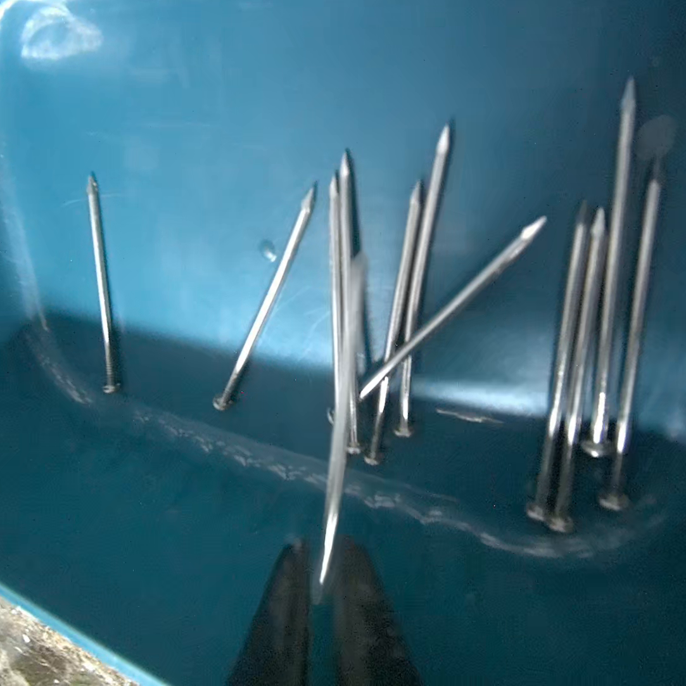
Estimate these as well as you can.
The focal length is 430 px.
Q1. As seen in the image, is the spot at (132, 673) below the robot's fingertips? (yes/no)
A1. Yes

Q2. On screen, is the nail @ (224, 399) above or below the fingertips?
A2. Above

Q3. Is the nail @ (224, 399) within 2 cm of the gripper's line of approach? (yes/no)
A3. No

